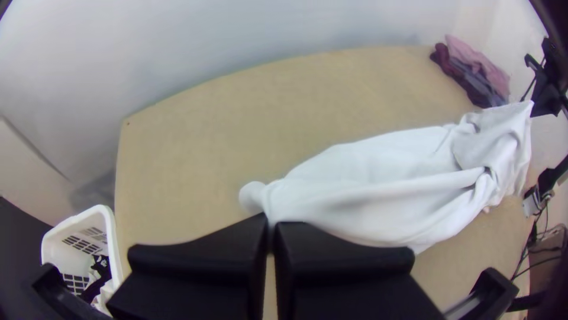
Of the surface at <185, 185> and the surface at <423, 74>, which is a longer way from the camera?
The surface at <423, 74>
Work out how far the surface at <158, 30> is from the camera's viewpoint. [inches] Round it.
13 inches
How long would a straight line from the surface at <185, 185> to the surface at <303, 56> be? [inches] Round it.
16 inches
